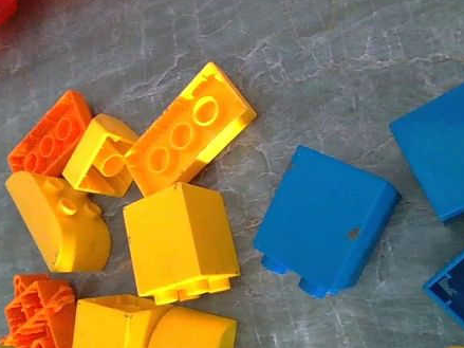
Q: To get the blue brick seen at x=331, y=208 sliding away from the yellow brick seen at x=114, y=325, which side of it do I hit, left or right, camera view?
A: left
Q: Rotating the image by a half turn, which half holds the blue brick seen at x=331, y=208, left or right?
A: left
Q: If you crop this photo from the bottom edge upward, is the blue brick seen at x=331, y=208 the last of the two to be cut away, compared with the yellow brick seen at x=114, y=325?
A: yes
